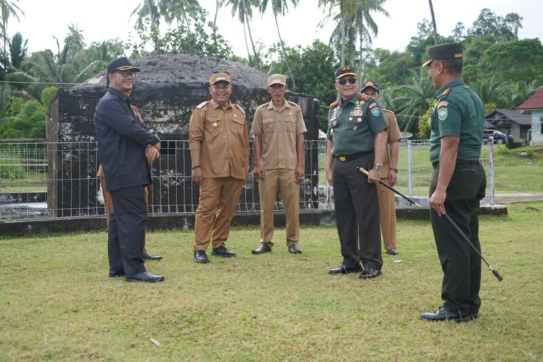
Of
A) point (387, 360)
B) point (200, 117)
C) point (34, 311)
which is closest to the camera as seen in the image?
point (387, 360)

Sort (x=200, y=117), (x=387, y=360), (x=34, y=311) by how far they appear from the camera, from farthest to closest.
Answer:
(x=200, y=117)
(x=34, y=311)
(x=387, y=360)

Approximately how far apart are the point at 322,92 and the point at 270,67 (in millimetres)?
6841

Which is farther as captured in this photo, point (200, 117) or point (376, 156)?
point (200, 117)

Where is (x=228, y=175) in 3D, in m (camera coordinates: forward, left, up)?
(5.99, 0.43, 0.06)

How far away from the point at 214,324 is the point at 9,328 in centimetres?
121

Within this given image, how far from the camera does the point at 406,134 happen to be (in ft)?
49.2

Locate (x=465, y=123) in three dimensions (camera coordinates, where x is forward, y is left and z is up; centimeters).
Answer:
(375, -123, 36)

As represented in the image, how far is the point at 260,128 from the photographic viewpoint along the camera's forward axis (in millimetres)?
6582

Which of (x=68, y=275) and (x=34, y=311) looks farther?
(x=68, y=275)

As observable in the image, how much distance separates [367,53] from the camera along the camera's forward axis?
66500 mm

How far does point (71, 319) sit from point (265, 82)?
7.04 meters

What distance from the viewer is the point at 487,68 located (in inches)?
2087

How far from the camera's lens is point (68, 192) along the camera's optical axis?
8594mm

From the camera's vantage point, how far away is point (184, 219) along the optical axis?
8.10 meters

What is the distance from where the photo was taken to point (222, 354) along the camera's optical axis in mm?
3148

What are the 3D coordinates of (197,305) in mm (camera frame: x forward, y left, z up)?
(4016, 502, -841)

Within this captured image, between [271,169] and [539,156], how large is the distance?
84.0 feet

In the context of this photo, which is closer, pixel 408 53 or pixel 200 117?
pixel 200 117

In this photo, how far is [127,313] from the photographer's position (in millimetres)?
3879

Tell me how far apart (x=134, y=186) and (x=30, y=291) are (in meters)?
1.13

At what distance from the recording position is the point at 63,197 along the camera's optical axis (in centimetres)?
853

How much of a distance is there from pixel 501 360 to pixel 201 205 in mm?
3548
